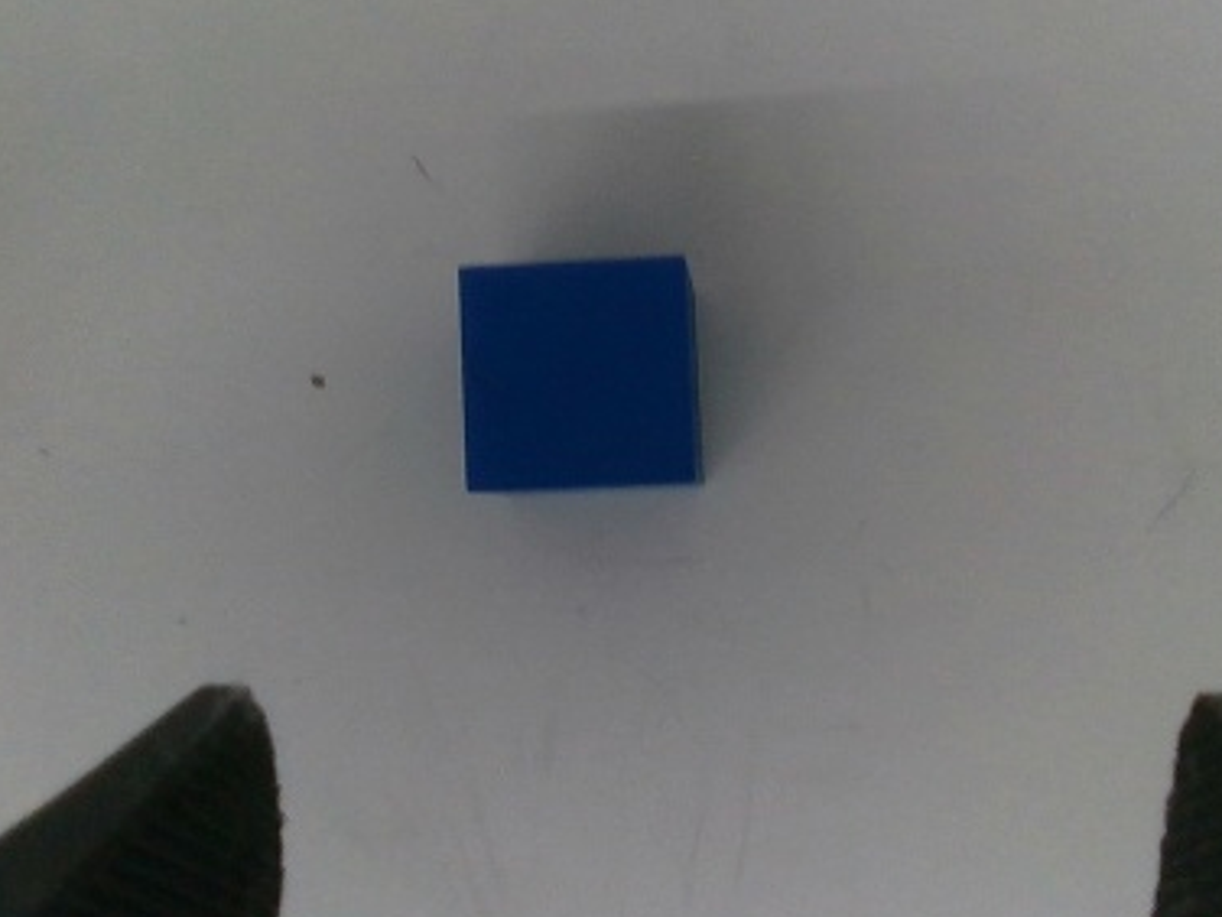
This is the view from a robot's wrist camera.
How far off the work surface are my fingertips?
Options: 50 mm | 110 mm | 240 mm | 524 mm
240 mm
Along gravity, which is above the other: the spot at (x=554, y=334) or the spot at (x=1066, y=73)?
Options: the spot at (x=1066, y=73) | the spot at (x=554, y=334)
the spot at (x=554, y=334)
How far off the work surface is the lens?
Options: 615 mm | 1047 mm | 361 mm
361 mm
